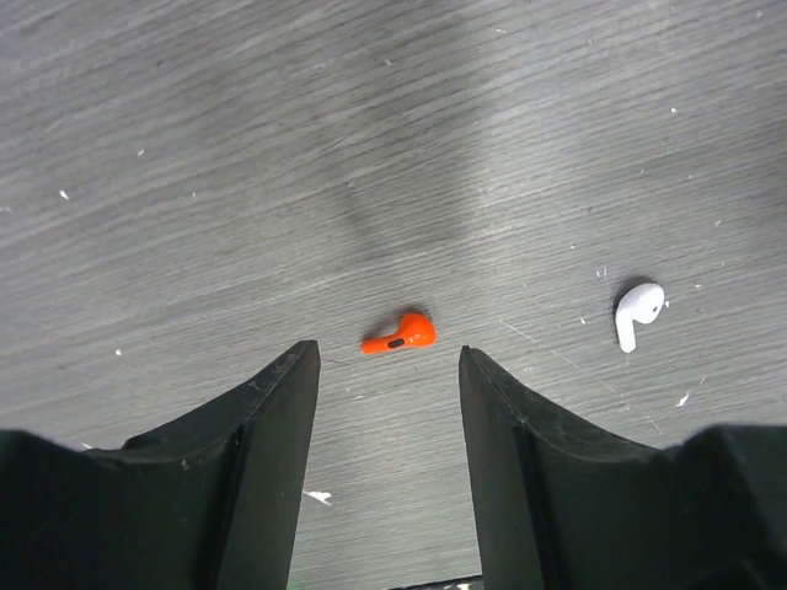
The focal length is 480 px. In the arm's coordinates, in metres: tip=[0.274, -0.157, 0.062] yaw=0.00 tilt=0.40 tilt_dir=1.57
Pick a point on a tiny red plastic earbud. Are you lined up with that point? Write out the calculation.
Tiny red plastic earbud: pixel (402, 333)
Spot straight below the gripper: (387, 281)
Offset right in the picture ≈ 0.006 m
Offset up in the picture ≈ -0.019 m
Picture right, in the arm's axes = (cos(yaw), sin(yaw)) = (cos(0.00), sin(0.00)) = (1.000, 0.000)
Picture up, in the arm's axes = (-sin(yaw), cos(yaw)) = (0.000, 1.000)
Move = offset right × picture right + offset up × picture up = 0.006 × (1.000, 0.000) + (-0.019) × (0.000, 1.000) = (0.006, -0.019) m
Target = tip + move = (0.274, -0.157) + (0.006, -0.019) = (0.280, -0.176) m
Distance to move = √(0.006² + (-0.019)²) = 0.01992 m
Lined up (within 0.02 m)? 0.01992 < 0.02, so yes
